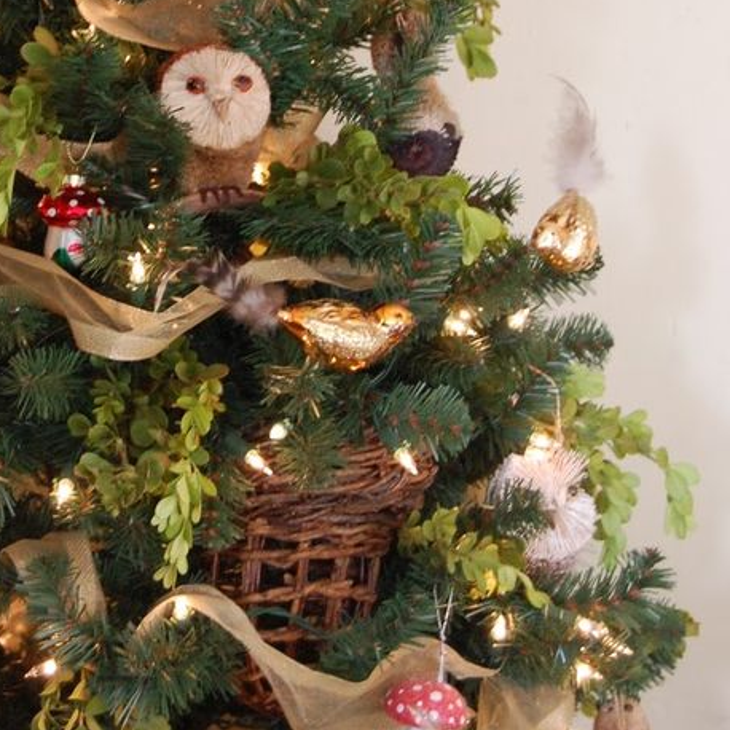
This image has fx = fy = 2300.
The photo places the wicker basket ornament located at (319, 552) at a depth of one hundred eighty-three centimetres.
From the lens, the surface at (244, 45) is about one hundred seventy-six centimetres away.
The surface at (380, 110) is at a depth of one hundred seventy-nine centimetres.
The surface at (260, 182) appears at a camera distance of one hundred eighty-three centimetres.
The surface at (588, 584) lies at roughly one hundred ninety centimetres from the camera.
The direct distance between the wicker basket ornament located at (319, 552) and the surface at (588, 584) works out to twenty-four centimetres.
